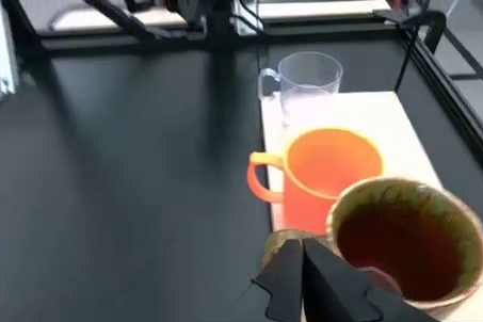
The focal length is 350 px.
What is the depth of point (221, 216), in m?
0.422
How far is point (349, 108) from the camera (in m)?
0.482
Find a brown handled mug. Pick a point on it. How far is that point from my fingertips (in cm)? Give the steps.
Where the fingertips would meet: at (300, 251), depth ≈ 10.9 cm
Brown handled mug: at (408, 240), depth ≈ 27.1 cm
Ahead = object depth − fingertip depth = 27.1 − 10.9 = 16.2 cm
Right of the fingertips ≈ 10.1 cm
Down from the fingertips ≈ 1.9 cm
Total distance = √(ahead² + right² + down²) = √(16.2² + 10.1² + 1.9²) = 19.2 cm
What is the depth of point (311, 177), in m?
0.345
